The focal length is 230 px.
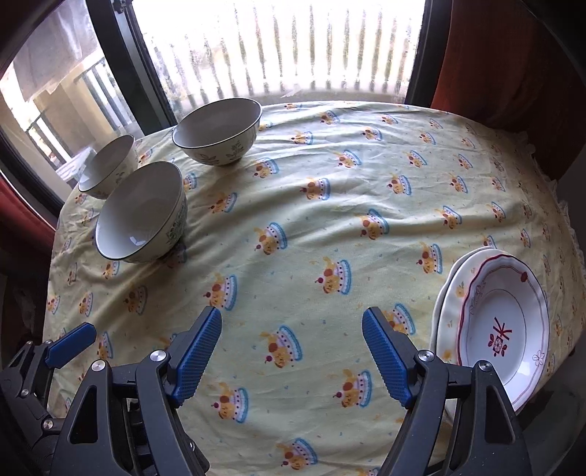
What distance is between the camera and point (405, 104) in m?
0.529

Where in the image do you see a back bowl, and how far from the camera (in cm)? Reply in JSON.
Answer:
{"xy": [218, 128], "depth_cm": 29.4}

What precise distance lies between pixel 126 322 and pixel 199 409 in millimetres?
136

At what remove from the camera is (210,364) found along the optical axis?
0.634 ft

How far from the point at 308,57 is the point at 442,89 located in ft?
1.192

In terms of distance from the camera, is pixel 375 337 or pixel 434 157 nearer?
pixel 375 337

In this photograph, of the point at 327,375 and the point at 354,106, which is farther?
the point at 354,106

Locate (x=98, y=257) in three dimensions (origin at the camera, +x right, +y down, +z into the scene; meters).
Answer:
(-0.297, 0.009, 0.254)

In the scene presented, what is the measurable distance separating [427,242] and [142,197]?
1.158 feet

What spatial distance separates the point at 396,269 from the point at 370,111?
32.2 centimetres

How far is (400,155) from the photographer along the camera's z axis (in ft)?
0.992

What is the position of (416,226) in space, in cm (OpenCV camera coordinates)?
(15.1, -3.0, 24.1)

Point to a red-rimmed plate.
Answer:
(502, 330)

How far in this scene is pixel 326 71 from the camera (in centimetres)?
48.5

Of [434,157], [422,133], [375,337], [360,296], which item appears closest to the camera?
[375,337]

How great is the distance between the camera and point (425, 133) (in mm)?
330

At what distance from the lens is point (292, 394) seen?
17.9cm

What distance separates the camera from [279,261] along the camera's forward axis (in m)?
0.237

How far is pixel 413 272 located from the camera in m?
0.222

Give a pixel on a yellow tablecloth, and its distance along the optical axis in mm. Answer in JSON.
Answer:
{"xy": [330, 220], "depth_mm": 254}
